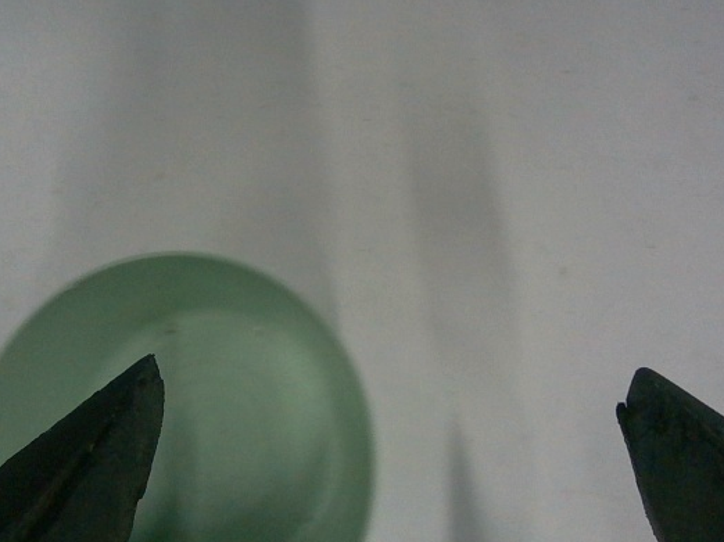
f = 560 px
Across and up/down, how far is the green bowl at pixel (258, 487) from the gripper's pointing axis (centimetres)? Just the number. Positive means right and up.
-3.8, -9.4
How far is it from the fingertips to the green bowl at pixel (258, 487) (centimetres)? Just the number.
11.2
